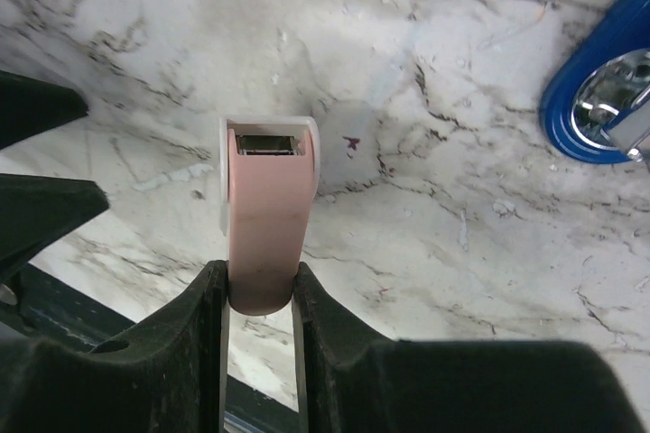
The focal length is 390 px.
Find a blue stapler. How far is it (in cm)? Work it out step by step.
Location: (598, 104)
Edges: (597, 26), (597, 162)
Span in pixels = 162 − 26 = 136 px
Real span ≈ 3.9 cm
Depth = focal length × real span ÷ span in pixels = 390 × 3.9 ÷ 136 = 11.2 cm
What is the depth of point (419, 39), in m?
0.13
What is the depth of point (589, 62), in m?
0.11
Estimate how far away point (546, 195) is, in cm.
13.9
